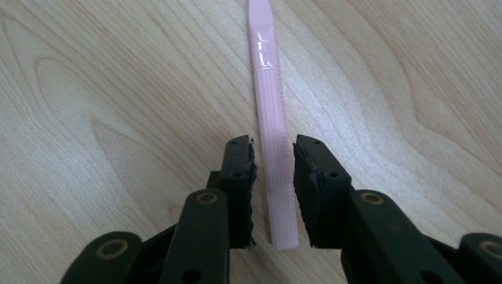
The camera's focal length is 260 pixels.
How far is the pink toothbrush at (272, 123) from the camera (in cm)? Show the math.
True span ≈ 1.3 cm
Edge pixels: (259, 125), (286, 122)
Span in pixels = √((286 − 259)² + (125 − 122)²) = 27 px
Distance from the camera = focal length × true span ÷ span in pixels = 260 × 1.3 ÷ 27 = 12.5 cm
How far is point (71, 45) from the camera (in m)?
0.13
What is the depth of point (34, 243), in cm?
12.9
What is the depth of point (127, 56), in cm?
12.8
